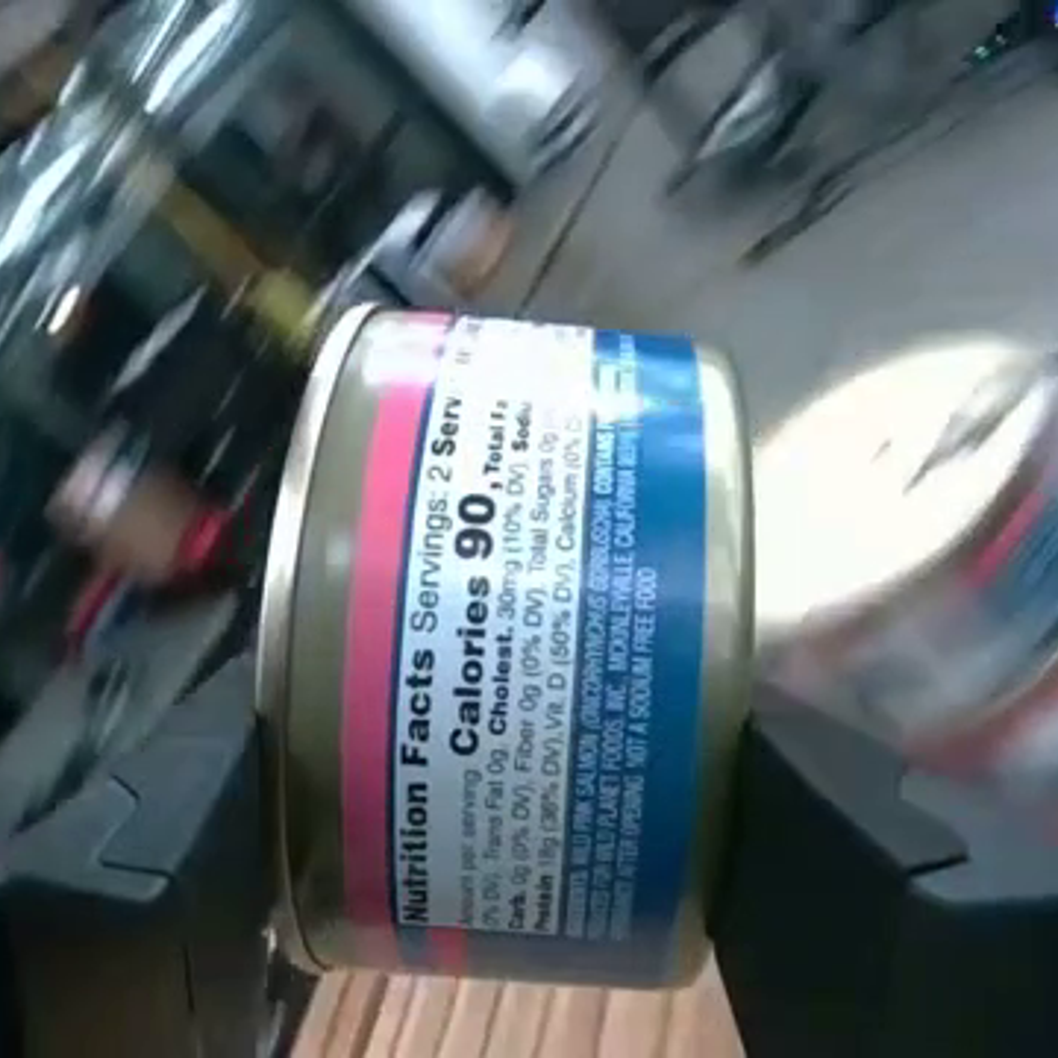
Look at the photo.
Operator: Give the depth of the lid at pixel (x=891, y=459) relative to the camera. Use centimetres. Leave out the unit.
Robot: 22.1
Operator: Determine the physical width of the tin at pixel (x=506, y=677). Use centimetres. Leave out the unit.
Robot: 4.6
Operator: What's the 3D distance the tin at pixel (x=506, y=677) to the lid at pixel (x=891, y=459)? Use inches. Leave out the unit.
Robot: 6.8
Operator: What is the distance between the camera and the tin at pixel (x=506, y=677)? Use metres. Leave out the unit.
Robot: 0.087
